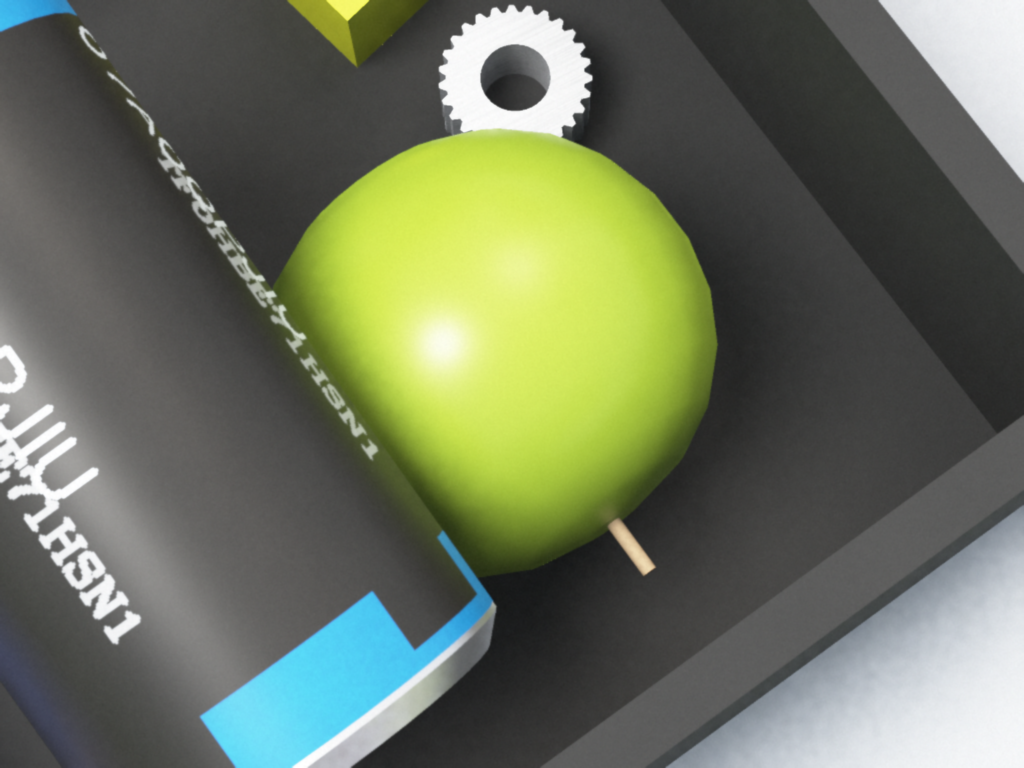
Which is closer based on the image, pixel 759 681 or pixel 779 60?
pixel 759 681

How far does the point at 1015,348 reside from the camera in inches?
16.71

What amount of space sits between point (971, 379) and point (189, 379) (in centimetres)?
16.3

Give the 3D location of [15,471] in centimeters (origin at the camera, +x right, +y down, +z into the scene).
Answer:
(-6.8, 1.2, 35.1)

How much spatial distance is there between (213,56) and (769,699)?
0.518 ft

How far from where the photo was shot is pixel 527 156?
41.0cm

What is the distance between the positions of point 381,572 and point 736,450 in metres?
0.121

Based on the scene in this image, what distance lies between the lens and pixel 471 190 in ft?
1.320

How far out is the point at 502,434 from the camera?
39.5cm

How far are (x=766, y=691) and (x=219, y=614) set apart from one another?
5.12 inches

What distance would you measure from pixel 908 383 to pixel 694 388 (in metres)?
0.068

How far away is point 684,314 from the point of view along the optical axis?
0.410 m

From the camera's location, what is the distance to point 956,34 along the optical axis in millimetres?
485

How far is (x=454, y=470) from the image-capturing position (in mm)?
398

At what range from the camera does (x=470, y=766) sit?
45.4 centimetres

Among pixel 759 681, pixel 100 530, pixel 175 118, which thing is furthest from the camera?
pixel 175 118

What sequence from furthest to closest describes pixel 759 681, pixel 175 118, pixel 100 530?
pixel 175 118, pixel 759 681, pixel 100 530

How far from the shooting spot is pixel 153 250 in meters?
0.360

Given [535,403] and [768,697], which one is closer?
[535,403]

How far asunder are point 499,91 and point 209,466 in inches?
5.84

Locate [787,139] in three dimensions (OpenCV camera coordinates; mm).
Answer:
(50, -44, 467)

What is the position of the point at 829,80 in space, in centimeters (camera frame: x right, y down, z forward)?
(5.2, -5.0, 42.3)

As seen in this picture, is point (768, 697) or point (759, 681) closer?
point (759, 681)
